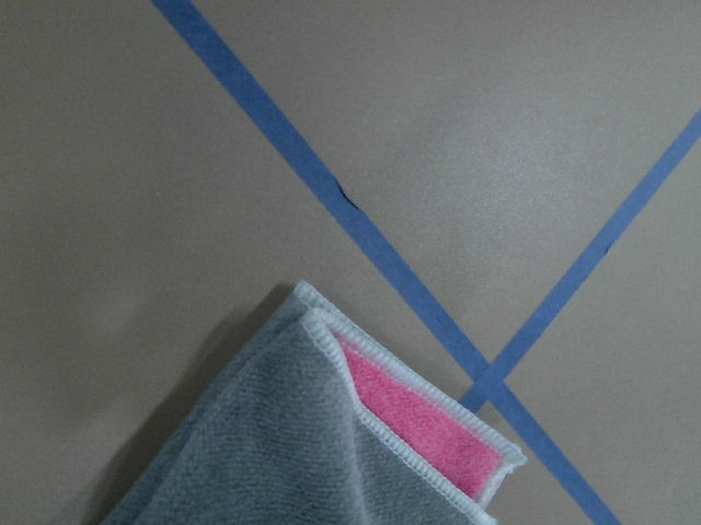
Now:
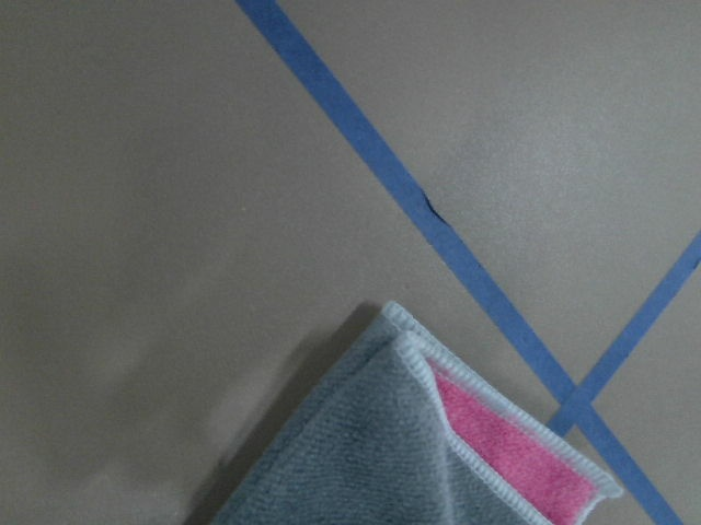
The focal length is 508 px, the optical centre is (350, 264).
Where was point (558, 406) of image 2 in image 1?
[471, 382]
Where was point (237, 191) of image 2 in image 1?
[151, 178]
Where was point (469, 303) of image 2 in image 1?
[383, 285]
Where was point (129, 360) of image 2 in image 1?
[46, 337]
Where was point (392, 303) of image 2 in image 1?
[303, 283]
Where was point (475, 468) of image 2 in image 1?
[385, 440]
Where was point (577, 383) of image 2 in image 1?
[490, 361]
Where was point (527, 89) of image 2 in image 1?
[439, 83]
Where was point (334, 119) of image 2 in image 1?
[247, 110]
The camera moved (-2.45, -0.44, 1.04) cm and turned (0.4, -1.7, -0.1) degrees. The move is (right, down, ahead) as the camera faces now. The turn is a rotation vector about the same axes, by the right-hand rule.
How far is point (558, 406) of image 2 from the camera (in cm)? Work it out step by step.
Same point in image 1: (471, 382)
Lens distortion: small
Without the rotation = (471, 382) rotated by (-0.4, 1.7, 0.1) degrees = (487, 387)
Shift in x = 487 - 558 = -71 px
Pixels from centre = 487 - 350 = 137 px
Depth = (focal length * move right - pixels from centre * move ahead) / shift = (508 * (-2.45) - 137 * 1.04) / (-71) = (-1244.6 - 142.48) / (-71) = -1387.08 / (-71) = 19.5 cm
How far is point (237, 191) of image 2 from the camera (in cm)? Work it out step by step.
Same point in image 1: (151, 178)
Lens distortion: small
Without the rotation = (151, 178) rotated by (-0.4, 1.7, 0.1) degrees = (169, 182)
Shift in x = 169 - 237 = -68 px
Pixels from centre = 169 - 350 = -181 px
Depth = (focal length * move right - pixels from centre * move ahead) / shift = (508 * (-2.45) - (-181) * 1.04) / (-68) = (-1244.6 - (-188.24)) / (-68) = -1056.36 / (-68) = 15.5 cm
